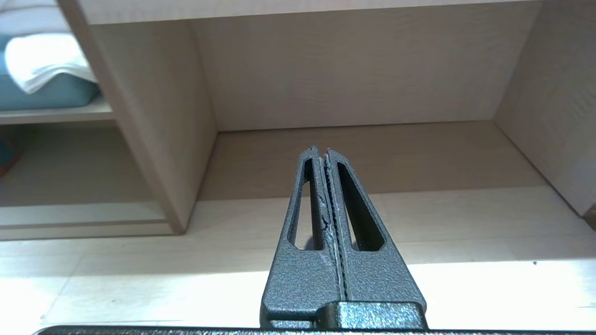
Query: For this image, determine the depth of pixel [469, 101]. A rough figure will do. Write numbers in words.
Result: one hundred eighteen centimetres
Query: How far is pixel [373, 43] from me, looking through this camera? A rough figure will do. Write numbers in words.
Result: one hundred four centimetres
Query: What depth would a depth sensor at the camera report for pixel [114, 55]? A rough figure will do. Write numbers in words.
Result: fifty-eight centimetres
Query: How far into the scene is pixel [43, 244], counting from the camera? A rough figure will do. Write numbers in words.
Result: ninety centimetres
Query: Depth order question: does pixel [475, 236] come after pixel [436, 294] going away from the camera? True or false?
Result: true
Query: What is the depth value of pixel [12, 237]? A rough figure will do. Write numbers in words.
Result: ninety centimetres
Query: Can you estimate how far pixel [475, 236] is from pixel [114, 55]? A rough figure will do. Write numbers in words.
Result: ninety-nine centimetres
